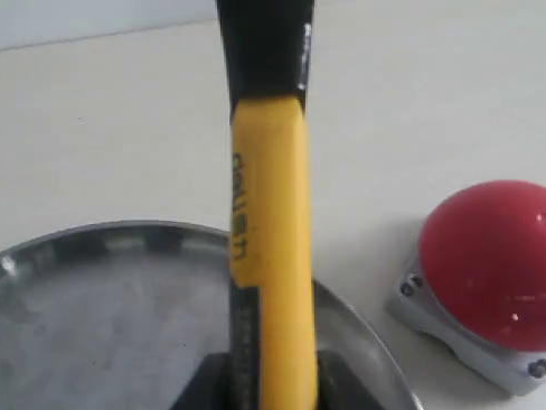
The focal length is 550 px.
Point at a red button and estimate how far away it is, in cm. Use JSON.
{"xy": [514, 257], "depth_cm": 24.7}
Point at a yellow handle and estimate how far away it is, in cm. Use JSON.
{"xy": [270, 207], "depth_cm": 8.5}
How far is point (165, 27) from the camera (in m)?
0.403
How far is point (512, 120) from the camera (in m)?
0.397
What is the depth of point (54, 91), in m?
0.354
